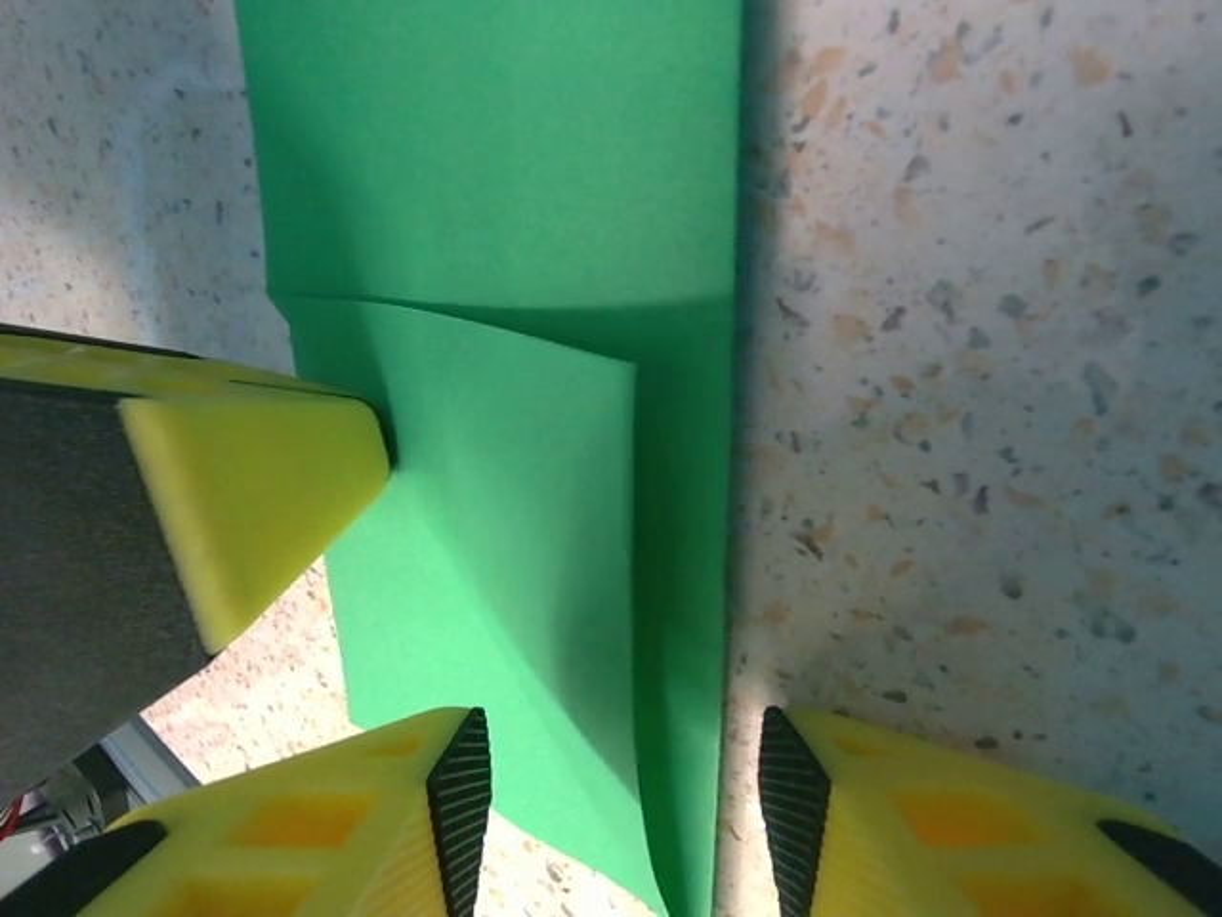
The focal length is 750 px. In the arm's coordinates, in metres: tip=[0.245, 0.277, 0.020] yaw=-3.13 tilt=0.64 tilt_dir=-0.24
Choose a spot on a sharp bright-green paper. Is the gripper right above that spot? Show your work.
Sharp bright-green paper: pixel (499, 180)
Spot straight below the gripper: (675, 697)
Gap right in the picture ~ -0.026 m
Gap up in the picture ~ 0.067 m
Picture right, in the arm's axes = (cos(yaw), sin(yaw)) = (cos(-3.13), sin(-3.13)) = (-1.000, -0.012)
Picture up, in the arm's axes = (-sin(yaw), cos(yaw)) = (0.012, -1.000)
Move = gap right * picture right + gap up * picture up = -0.026 * (-1.000, -0.012) + 0.067 * (0.012, -1.000) = (0.027, -0.067) m
Target = tip + move = (0.245, 0.277) + (0.027, -0.067) = (0.272, 0.210) m
Length of the move = sqrt(0.027**2 + (-0.067)**2) = 0.072 m
Lined up (within 0.02 m)? 0.072 >= 0.02, so no
